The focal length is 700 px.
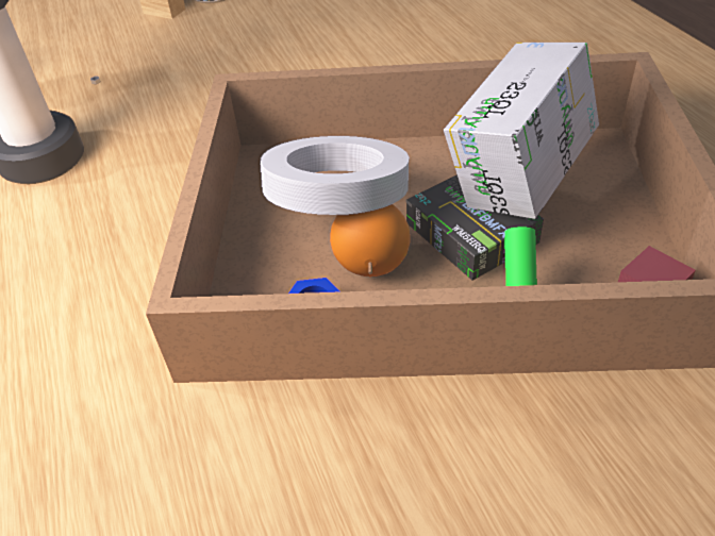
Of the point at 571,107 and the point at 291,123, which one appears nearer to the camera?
the point at 571,107

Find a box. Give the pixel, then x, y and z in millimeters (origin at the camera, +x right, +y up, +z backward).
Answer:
(464, 228), at (84, 31, -555)

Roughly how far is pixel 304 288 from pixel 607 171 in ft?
1.001

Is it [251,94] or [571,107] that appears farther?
[251,94]

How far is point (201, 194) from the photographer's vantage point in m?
0.545

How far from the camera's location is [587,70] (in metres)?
0.552

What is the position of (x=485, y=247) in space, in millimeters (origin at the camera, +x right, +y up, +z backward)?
(98, 16, -538)

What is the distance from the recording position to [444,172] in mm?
651

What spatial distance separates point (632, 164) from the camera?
644mm

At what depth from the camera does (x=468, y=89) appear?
65.6cm

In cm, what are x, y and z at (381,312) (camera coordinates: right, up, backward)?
(1.5, -2.8, -44.6)

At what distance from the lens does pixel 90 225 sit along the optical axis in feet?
2.071

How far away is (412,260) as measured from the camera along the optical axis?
572mm

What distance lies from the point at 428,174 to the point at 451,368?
225 mm

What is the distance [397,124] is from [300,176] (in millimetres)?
203

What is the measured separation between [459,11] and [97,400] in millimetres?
653

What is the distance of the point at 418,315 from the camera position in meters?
0.448
